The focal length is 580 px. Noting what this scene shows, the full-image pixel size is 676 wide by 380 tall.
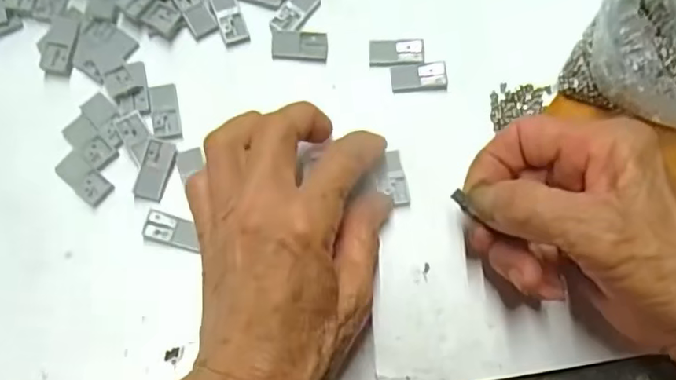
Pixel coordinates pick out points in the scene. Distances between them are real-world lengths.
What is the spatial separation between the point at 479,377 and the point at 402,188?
8.9 centimetres

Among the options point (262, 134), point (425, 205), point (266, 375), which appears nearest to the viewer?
point (266, 375)

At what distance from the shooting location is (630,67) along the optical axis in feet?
0.903

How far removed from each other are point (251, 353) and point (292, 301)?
0.022 metres

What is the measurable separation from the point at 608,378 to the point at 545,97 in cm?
13.6

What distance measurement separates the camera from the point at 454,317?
255mm

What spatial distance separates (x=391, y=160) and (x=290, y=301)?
0.101 m

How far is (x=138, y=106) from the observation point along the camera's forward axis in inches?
11.01

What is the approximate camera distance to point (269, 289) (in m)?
0.200

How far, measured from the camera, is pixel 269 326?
0.200m

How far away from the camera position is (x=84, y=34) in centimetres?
29.0

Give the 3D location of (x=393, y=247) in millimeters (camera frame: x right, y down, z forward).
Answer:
(25, 26, 265)

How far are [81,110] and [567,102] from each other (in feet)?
0.786

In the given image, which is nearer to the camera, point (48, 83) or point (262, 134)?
point (262, 134)

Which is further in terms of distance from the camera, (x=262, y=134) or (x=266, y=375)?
(x=262, y=134)

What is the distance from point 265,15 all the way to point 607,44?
168 mm

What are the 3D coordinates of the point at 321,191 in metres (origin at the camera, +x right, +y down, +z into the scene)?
(-0.006, 0.001, 0.212)

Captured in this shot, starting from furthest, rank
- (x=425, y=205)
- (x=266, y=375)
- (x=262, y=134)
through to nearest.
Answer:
(x=425, y=205) → (x=262, y=134) → (x=266, y=375)

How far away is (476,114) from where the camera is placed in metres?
0.288

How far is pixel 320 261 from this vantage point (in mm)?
204

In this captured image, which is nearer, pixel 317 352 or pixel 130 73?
pixel 317 352

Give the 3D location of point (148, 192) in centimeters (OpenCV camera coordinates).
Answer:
(-8.7, 0.1, 26.8)

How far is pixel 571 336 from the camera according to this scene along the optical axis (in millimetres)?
253
